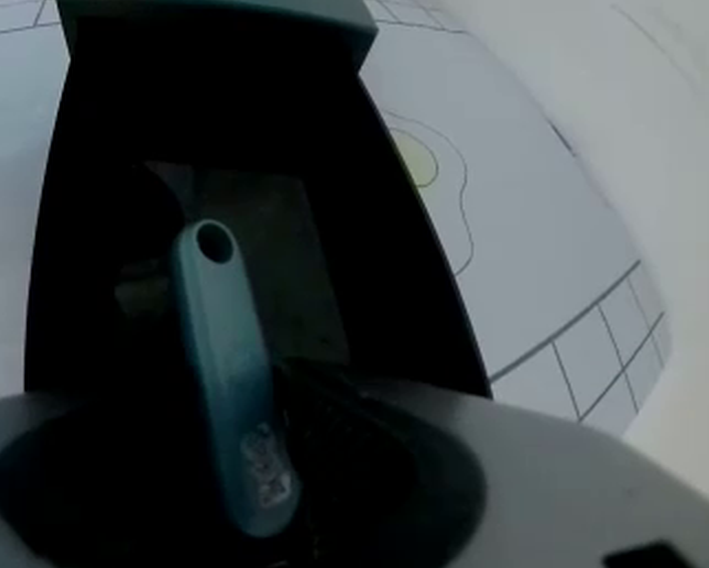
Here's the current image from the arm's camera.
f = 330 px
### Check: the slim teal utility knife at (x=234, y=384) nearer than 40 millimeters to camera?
Nope

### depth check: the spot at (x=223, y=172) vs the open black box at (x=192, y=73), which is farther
The spot at (x=223, y=172)

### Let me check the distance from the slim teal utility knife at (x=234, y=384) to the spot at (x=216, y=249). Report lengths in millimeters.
43 millimeters

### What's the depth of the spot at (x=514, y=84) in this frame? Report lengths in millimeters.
322 millimeters

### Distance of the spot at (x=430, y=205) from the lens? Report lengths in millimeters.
198 millimeters

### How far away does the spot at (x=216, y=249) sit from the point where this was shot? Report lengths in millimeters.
102 millimeters

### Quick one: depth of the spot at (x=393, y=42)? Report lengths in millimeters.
263 millimeters

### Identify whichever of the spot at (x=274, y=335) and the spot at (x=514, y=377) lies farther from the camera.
The spot at (x=514, y=377)

